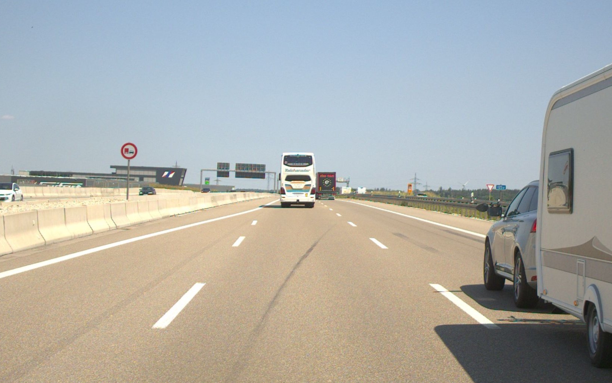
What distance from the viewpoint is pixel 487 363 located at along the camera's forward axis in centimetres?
1105

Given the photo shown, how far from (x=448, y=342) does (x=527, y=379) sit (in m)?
2.41

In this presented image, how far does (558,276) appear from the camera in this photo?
14.3m

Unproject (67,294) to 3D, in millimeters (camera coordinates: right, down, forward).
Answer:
(-3184, 1365, 17076)

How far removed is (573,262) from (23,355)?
5144 millimetres

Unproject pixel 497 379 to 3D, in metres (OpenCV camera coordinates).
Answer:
(1.52, 1.48, 10.10)

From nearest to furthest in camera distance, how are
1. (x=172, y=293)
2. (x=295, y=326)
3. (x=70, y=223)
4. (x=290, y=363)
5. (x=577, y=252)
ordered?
(x=290, y=363), (x=577, y=252), (x=295, y=326), (x=172, y=293), (x=70, y=223)

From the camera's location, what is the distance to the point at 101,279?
19.5 m

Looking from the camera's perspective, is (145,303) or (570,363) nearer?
(570,363)

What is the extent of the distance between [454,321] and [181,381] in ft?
17.4

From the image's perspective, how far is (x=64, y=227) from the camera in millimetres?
32431

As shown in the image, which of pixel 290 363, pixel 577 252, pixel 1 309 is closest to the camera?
pixel 290 363

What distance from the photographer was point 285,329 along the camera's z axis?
44.2 feet

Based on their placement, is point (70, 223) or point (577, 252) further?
point (70, 223)

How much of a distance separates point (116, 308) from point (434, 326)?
4.00 m

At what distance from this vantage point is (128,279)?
19.7 m

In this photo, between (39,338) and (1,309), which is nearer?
(39,338)

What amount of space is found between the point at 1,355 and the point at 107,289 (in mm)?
6924

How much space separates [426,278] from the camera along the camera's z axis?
2106 centimetres

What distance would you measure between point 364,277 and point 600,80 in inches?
409

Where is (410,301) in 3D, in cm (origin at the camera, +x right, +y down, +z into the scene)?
(135, 143, 1657)

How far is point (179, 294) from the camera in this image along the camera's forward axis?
688 inches

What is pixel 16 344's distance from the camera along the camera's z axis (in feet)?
38.9
